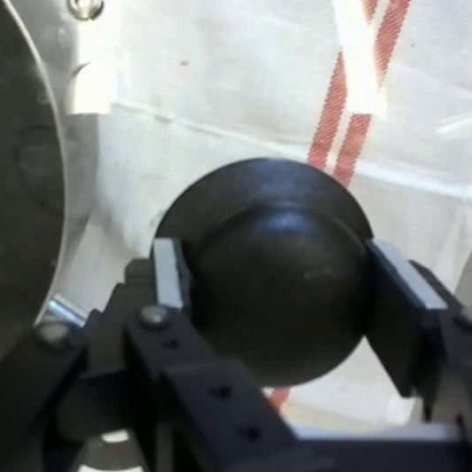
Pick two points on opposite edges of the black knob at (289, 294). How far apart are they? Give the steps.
True size: about 5.9 cm
Edges: (234, 162), (324, 375)
Size in pixels = sqrt((324 - 234)^2 + (375 - 162)^2) = 231 px
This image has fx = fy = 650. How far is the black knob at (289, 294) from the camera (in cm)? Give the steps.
Depth = focal length * true size / size in pixels = 650 * 5.9 / 231 = 16.6 cm
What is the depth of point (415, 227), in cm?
34.6
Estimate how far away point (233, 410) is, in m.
0.092
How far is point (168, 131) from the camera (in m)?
0.347
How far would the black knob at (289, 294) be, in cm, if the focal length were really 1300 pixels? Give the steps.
Depth = focal length * true size / size in pixels = 1300 * 5.9 / 231 = 33.2 cm
